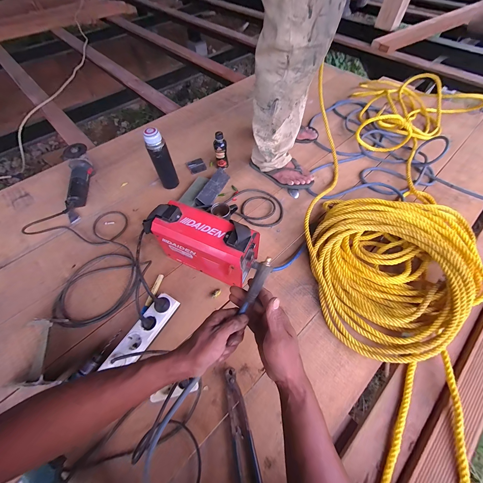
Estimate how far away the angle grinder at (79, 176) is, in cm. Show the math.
Edge pixels: (77, 143), (80, 207)
Actual span ~ 24.6 cm
Span in the image = sqrt((80 - 77)**2 + (207 - 143)**2) = 64 px
Focal length ~ 220 px
Depth = focal length * actual span / span in the image = 220 * 24.6 / 64 = 84.6 cm
